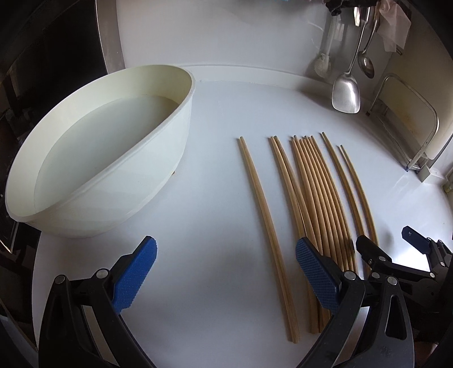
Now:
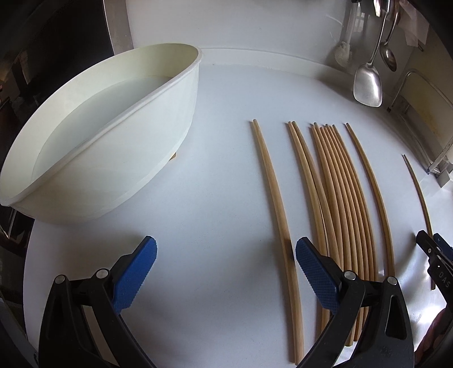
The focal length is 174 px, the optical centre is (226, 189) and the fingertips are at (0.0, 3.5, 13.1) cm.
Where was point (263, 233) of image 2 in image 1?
[253, 238]
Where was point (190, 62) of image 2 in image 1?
[184, 89]
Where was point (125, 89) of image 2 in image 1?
[121, 107]
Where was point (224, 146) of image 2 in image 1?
[215, 162]
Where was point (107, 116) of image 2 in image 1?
[107, 136]
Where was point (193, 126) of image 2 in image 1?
[187, 145]
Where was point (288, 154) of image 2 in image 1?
[272, 166]
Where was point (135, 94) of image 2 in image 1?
[132, 114]
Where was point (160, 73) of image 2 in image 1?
[154, 92]
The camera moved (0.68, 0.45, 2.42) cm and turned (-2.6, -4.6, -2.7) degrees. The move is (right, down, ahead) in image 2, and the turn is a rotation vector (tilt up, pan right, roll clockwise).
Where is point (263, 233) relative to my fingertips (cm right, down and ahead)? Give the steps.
Same point in image 1: (253, 238)
Lens distortion: small
With the camera's turn undone = (253, 238) rotated by (2.6, 4.6, 2.7) degrees = (265, 232)
Disparity in x = 265 - 263 = 2 px, too small to triangulate
Depth by eye: about 12.3 cm
Right of the camera = (x - centre x) * depth / focal length = (263 - 226) * 12.3 / 174 = 2.6 cm
Down from the camera = (y - centre y) * depth / focal length = (233 - 189) * 12.3 / 174 = 3.1 cm
Offset = (right, down, depth) - fingertips = (2.6, 3.1, 12.3) - (0.0, 3.5, 13.1) = (2.6, -0.4, -0.8) cm
Would the fingertips close on that exact spot? maybe
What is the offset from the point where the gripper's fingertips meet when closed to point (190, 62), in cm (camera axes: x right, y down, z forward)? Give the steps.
Same point in image 1: (184, 89)
Lens distortion: too large to triangulate
Depth by eye: about 15.9 cm
Right of the camera: about -4.2 cm
Down from the camera: about -14.8 cm
Offset = (right, down, depth) - fingertips = (-4.2, -14.8, 15.9) - (0.0, 3.5, 13.1) = (-4.2, -18.3, 2.8) cm
Would the fingertips close on that exact spot? no
